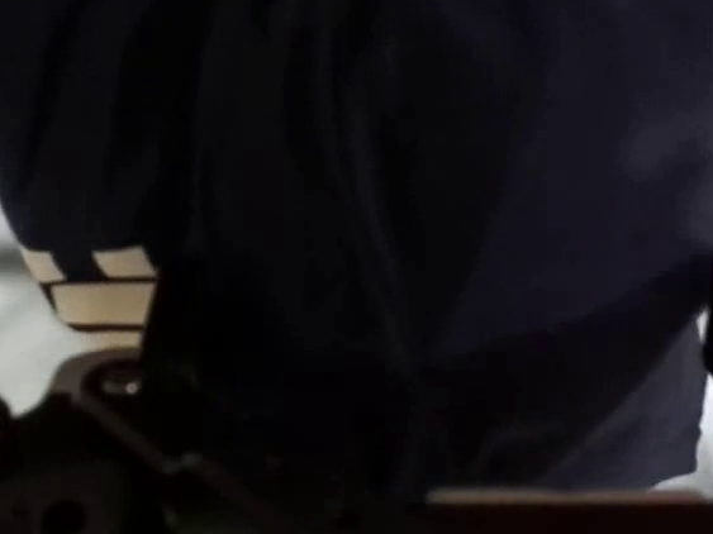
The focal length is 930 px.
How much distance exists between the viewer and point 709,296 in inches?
6.37

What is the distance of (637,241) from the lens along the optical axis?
142 mm

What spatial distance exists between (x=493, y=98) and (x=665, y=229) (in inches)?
1.39

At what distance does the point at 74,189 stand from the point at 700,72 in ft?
0.317

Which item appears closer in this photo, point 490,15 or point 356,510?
point 356,510

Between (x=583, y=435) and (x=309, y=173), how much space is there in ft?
0.194

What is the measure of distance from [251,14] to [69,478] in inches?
2.74

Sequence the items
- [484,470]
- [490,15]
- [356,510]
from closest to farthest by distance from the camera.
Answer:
1. [356,510]
2. [490,15]
3. [484,470]

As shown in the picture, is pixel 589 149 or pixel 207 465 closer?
pixel 207 465

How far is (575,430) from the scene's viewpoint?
5.82 inches

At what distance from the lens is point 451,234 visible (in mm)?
134

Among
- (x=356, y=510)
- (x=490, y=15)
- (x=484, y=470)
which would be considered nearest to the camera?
(x=356, y=510)

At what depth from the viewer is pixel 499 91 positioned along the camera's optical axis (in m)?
0.129

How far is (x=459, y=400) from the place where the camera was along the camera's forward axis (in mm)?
144

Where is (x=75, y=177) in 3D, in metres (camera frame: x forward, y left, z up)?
(0.147, 0.046, 0.014)

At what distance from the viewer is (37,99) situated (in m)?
0.144

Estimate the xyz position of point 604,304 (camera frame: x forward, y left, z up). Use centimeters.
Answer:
(14.5, -3.7, -0.5)

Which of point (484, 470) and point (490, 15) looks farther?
point (484, 470)

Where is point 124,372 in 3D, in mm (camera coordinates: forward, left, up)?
(116, 29, -13)

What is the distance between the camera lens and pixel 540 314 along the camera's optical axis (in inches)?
5.59

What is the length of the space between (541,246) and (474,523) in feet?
0.172

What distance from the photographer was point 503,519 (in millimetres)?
97

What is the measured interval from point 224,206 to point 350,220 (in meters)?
0.020
